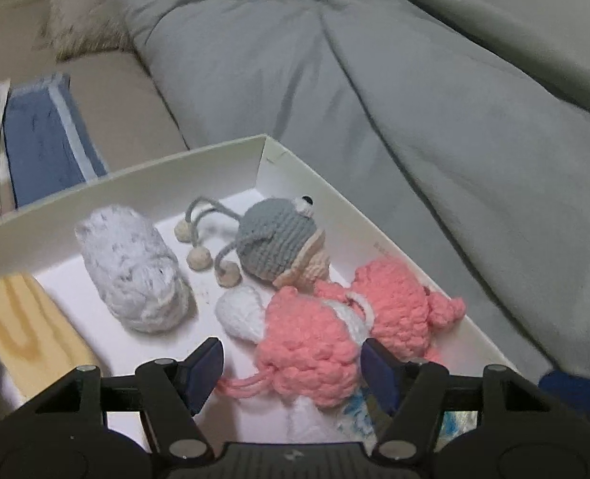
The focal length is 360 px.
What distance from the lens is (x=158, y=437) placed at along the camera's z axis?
0.060 metres

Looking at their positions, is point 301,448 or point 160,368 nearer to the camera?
point 301,448

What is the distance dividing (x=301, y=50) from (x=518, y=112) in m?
0.186

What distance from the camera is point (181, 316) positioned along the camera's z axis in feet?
0.579

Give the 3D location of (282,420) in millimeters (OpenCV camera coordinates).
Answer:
(-6, 93, 166)

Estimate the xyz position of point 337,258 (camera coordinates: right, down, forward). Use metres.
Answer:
(0.029, 0.013, 0.240)

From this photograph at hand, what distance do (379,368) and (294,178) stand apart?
0.163 m

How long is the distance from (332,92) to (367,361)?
205 mm

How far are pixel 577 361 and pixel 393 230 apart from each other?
14.4 centimetres

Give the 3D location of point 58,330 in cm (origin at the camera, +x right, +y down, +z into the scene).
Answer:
(-11.6, 4.2, 14.2)

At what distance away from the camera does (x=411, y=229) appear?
218 millimetres

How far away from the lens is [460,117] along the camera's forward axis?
21.1 cm

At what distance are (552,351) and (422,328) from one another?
86 mm

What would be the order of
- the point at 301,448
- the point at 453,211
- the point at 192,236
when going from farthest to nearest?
the point at 192,236
the point at 453,211
the point at 301,448

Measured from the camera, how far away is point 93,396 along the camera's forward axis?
0.072m

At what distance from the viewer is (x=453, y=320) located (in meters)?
0.181

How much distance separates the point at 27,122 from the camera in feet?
0.859

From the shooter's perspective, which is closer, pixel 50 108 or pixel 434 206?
pixel 434 206

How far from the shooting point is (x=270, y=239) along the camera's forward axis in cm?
19.5

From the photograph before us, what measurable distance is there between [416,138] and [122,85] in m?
0.372

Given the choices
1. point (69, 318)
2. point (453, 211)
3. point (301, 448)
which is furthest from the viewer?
point (453, 211)

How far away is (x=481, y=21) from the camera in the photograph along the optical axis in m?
0.373

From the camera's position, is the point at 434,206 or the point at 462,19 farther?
the point at 462,19
